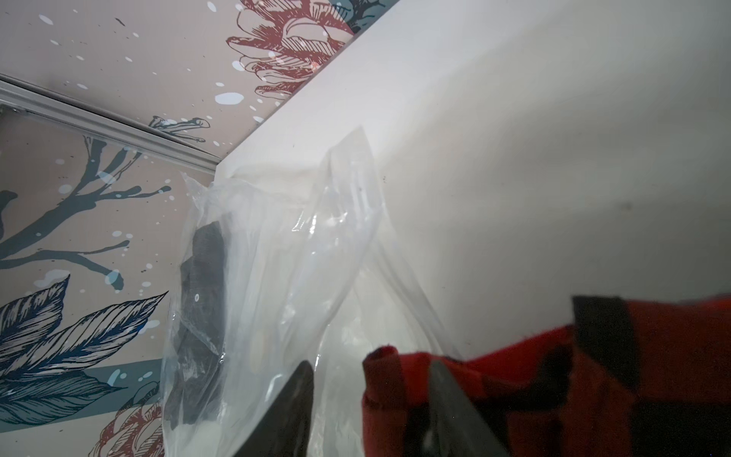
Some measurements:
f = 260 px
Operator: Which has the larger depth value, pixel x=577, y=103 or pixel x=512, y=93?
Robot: Pixel x=512, y=93.
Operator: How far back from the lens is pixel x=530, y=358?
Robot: 11.8 cm.
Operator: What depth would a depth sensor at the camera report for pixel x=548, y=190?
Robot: 13.2 cm.
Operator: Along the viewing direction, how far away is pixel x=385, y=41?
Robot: 25.3 cm.
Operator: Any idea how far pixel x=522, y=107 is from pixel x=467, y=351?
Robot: 13.5 cm.
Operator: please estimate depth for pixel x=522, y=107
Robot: 15.0 cm.
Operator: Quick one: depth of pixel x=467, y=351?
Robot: 14.4 cm.
